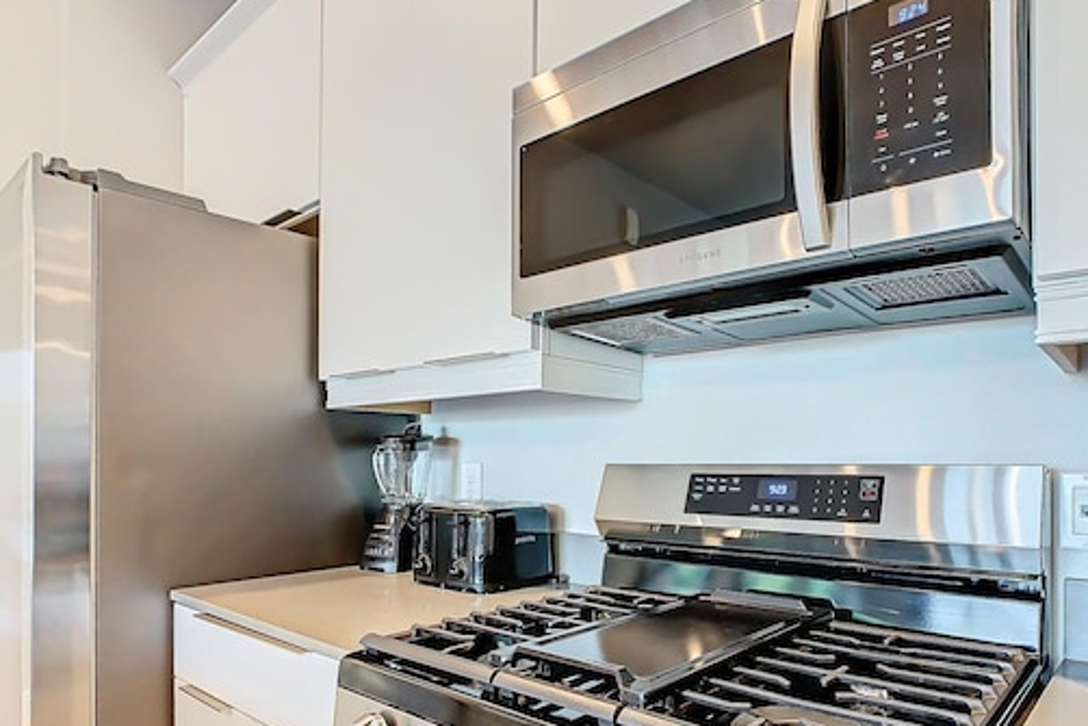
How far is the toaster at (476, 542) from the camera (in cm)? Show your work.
Edge pixels: (412, 547), (557, 547)
Physical size ≈ 33.2 cm
Size in the image = 557 - 412 = 145 px
Focal length ≈ 740 px
Distance = focal length · physical size / size in the image = 740 · 33.2 / 145 = 169.4 cm
